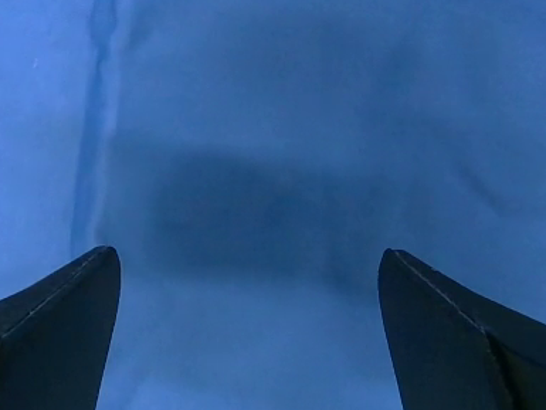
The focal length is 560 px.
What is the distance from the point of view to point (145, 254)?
0.176 m

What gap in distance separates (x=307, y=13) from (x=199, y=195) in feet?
0.202

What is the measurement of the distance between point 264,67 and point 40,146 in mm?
70

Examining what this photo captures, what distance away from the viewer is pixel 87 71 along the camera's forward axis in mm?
154

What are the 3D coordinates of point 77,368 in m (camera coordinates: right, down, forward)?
(-0.041, 0.034, 0.116)

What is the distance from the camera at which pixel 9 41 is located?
0.150 m

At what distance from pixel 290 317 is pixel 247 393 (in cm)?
3.4

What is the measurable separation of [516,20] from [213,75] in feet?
0.281

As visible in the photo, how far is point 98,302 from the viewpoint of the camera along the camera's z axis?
130 mm

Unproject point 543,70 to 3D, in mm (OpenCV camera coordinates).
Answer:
(77, -39, 160)

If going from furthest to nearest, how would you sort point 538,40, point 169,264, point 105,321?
1. point 169,264
2. point 538,40
3. point 105,321

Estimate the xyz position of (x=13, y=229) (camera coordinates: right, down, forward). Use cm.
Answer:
(-8.1, 0.8, 17.1)

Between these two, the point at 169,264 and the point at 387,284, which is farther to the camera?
the point at 169,264

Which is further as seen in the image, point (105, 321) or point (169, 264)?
point (169, 264)

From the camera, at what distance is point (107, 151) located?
0.163 meters

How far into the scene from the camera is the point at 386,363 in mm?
196

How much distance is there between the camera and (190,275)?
0.589 ft

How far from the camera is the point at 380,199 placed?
17.3 cm

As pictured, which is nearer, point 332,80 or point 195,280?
point 332,80

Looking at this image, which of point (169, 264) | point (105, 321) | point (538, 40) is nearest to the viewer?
point (105, 321)

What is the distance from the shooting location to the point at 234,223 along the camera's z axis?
17.3 cm

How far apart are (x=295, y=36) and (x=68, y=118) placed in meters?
0.069

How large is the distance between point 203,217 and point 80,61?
58 mm
